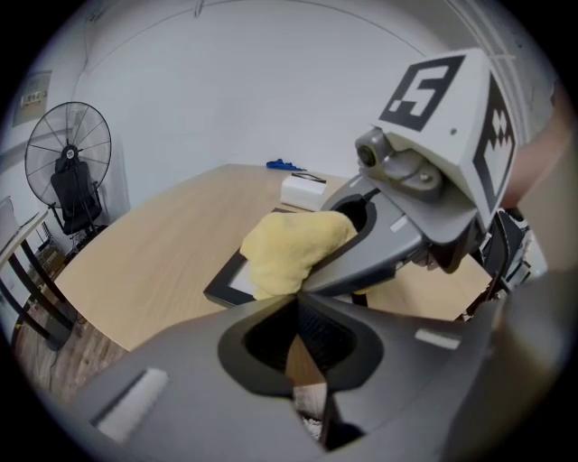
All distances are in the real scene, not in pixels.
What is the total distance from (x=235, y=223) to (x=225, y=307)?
0.489ft

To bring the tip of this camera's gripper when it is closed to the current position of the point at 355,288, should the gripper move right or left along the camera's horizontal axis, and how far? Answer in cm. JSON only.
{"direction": "right", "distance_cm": 4.5}

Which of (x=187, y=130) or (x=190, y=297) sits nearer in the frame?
(x=190, y=297)

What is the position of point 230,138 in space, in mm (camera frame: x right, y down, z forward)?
(-404, -623, 773)

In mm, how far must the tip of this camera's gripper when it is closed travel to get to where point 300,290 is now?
3

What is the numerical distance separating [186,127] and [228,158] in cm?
40.5

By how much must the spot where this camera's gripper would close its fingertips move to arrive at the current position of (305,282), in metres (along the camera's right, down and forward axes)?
(0.005, -0.008, 0.003)

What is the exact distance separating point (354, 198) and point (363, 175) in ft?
0.093

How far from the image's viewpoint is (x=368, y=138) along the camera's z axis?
8.9 cm

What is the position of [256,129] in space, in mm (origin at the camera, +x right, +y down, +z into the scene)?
(-226, -663, 756)

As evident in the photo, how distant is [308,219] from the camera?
112 millimetres

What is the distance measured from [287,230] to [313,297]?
0.052 m

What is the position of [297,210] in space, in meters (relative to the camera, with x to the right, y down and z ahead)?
(0.016, -0.045, 0.302)

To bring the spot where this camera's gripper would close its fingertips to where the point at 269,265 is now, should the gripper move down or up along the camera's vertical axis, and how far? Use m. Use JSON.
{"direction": "up", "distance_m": 0.025}

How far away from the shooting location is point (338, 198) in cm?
13.4

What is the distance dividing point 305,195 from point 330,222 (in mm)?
191

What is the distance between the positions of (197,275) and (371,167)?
0.204 m

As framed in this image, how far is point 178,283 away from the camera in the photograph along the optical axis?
114 millimetres

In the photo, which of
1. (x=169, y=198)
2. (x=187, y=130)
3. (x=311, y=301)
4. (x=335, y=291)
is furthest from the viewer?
(x=187, y=130)

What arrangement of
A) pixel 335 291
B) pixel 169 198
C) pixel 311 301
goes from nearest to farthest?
pixel 311 301, pixel 335 291, pixel 169 198

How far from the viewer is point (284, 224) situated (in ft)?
0.352

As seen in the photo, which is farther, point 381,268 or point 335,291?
point 335,291

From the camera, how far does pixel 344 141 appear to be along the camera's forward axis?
2.660 ft

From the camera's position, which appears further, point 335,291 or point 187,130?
point 187,130

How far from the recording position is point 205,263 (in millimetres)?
145

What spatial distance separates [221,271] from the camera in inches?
5.19

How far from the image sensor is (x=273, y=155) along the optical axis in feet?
2.815
